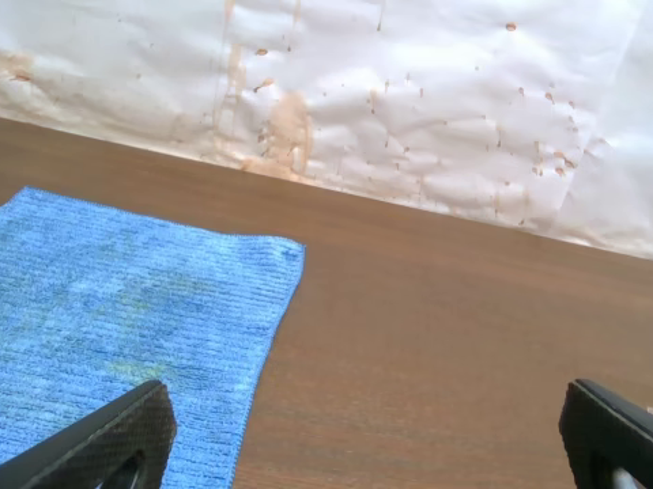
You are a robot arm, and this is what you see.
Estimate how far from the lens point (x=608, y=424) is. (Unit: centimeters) 7.2 cm
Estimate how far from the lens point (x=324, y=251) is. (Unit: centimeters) 48.1 cm
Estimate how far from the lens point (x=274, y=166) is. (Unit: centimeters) 62.7 cm
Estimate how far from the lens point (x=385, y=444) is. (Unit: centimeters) 28.5 cm
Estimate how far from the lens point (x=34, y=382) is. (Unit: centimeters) 28.3 cm
